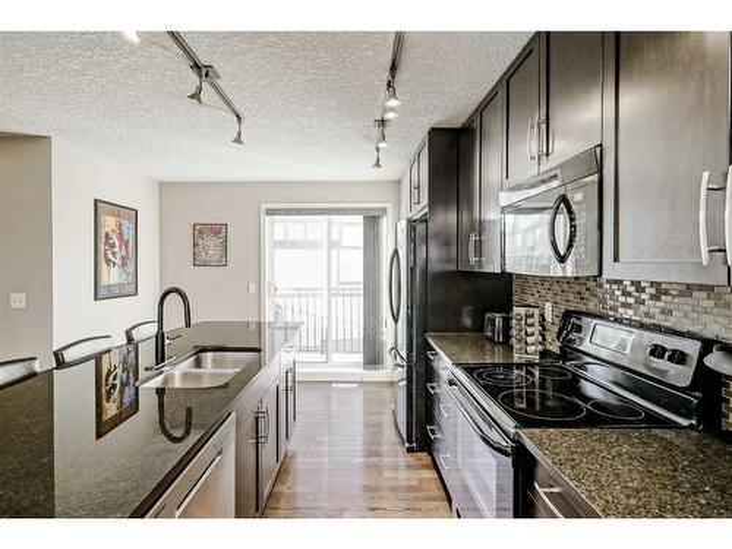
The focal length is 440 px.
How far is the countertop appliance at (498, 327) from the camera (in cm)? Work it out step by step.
Edges: (497, 312), (497, 342)
Real size ≈ 19.2 cm
Size in the image = 342 - 312 = 30 px
Distance = focal length * real size / size in the image = 440 * 19.2 / 30 = 281.6 cm
